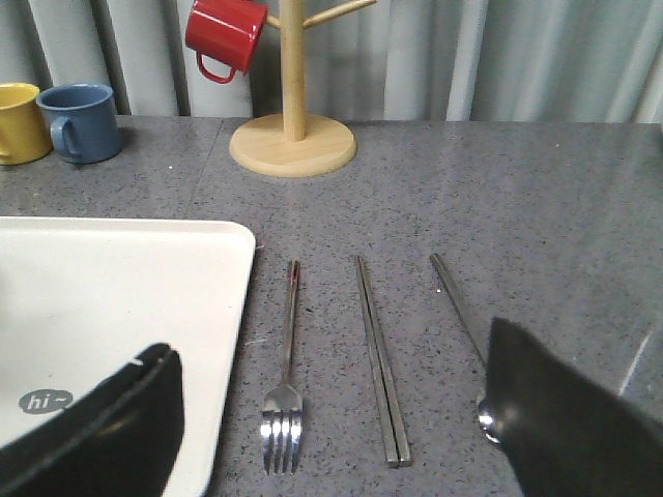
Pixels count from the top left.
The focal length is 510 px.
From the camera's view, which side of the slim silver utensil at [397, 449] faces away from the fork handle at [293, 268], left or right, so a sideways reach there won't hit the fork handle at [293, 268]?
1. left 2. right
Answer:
2. right
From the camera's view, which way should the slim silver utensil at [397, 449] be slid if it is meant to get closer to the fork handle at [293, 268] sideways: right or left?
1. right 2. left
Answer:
2. left
